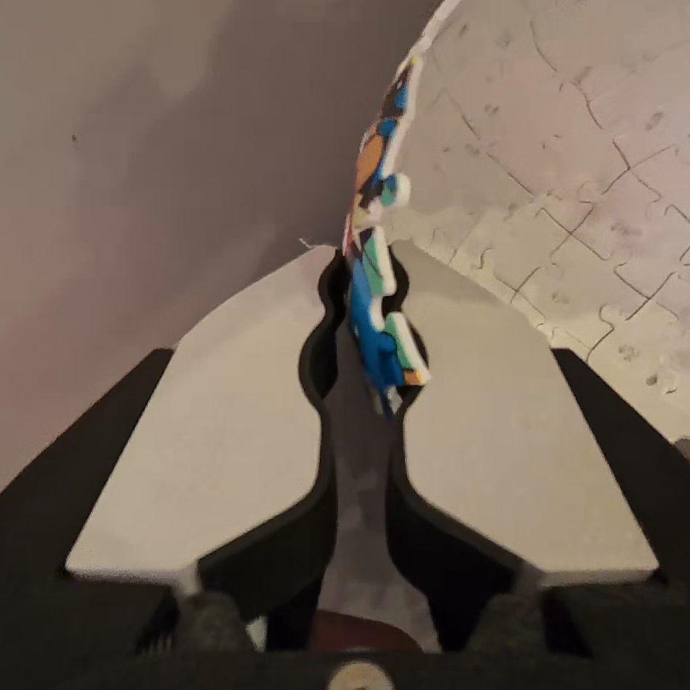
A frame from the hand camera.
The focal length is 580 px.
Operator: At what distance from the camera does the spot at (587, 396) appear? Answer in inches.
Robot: About 3.3 inches
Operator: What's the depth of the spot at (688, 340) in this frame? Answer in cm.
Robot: About 15.6 centimetres
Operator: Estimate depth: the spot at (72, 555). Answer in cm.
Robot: About 6.8 centimetres
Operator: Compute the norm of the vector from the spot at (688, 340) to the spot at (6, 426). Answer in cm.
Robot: About 18.5 centimetres
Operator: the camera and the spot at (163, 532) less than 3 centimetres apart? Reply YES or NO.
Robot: NO
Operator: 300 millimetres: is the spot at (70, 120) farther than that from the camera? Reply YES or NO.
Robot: NO
